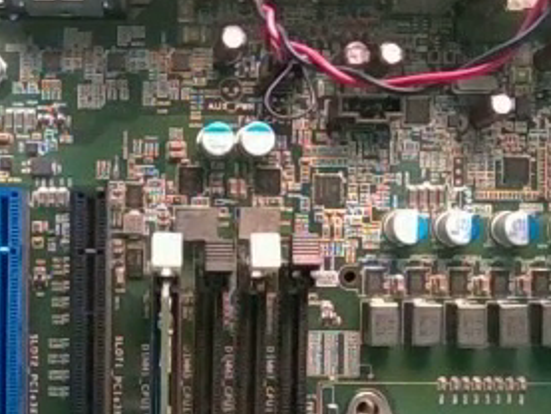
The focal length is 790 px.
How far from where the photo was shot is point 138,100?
19.2cm

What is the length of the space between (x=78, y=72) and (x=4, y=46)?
2.0cm

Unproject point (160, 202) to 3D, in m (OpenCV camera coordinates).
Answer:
(-0.029, -0.001, 0.192)

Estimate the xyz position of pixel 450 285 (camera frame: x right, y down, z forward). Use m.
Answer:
(0.042, 0.019, 0.201)

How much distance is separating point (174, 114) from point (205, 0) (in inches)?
1.14

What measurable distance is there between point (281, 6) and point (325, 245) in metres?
0.059

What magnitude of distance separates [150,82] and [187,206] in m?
0.032

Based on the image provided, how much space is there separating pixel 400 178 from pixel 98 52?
8.1cm

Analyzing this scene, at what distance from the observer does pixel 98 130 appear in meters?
0.191

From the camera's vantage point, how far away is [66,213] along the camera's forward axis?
0.189 meters

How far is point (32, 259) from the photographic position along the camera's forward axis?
18.7 cm

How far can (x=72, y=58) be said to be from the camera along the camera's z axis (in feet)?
0.624

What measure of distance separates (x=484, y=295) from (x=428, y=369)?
0.023m

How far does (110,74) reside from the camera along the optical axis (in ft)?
0.629

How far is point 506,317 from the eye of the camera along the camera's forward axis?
0.199 metres

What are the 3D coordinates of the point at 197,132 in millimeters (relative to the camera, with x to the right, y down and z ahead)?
(-19, -18, 194)

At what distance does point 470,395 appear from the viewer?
20.2 cm

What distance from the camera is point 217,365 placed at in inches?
7.47
